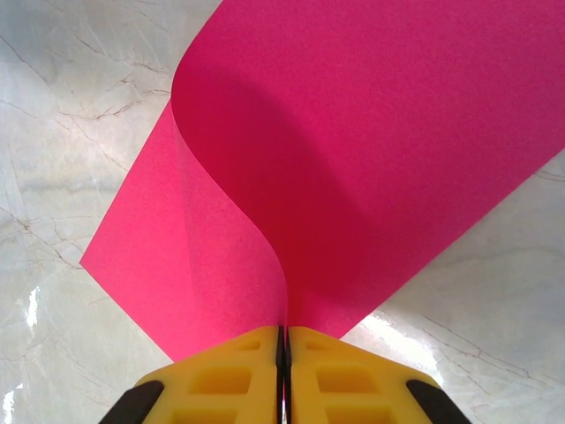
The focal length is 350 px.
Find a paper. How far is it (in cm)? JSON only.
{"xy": [342, 136], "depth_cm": 9.8}
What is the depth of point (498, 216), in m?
0.090
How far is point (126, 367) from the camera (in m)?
0.156
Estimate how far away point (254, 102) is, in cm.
10.5
